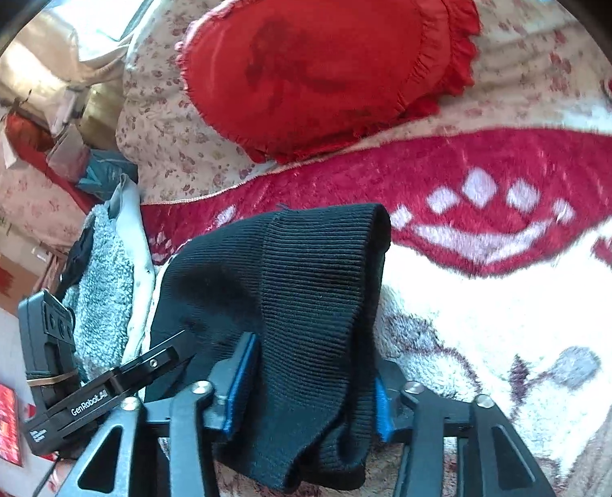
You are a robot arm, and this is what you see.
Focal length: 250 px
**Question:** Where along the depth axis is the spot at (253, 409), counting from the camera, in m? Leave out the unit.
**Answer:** 0.089

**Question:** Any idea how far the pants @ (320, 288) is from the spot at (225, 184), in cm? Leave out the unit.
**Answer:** 48.2

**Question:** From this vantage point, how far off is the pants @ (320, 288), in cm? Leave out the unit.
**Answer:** 9.4

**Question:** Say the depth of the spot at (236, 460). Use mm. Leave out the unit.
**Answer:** 75

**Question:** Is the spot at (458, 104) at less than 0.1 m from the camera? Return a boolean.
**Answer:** False

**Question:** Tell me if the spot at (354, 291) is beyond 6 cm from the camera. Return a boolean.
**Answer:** True

